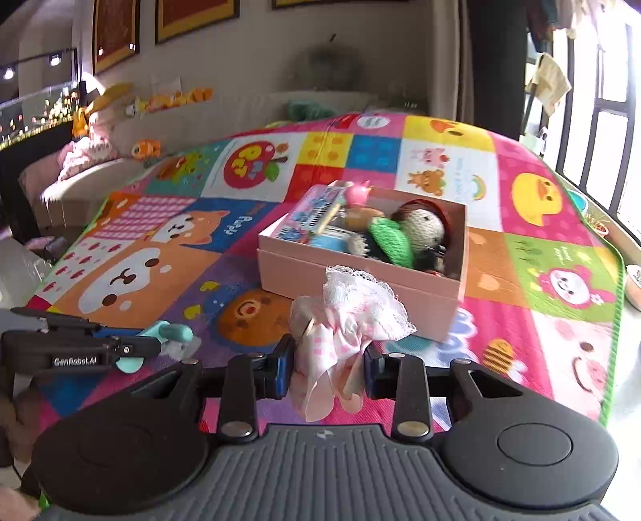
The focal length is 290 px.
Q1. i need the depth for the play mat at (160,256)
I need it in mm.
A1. 384 mm

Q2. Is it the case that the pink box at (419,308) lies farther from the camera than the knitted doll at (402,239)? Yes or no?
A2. no

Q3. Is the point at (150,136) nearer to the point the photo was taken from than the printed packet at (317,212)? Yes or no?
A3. no

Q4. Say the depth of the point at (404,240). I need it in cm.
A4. 30.7 cm

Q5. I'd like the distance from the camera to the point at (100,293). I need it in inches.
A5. 12.2 in

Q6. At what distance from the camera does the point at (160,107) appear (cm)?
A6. 146.3 cm

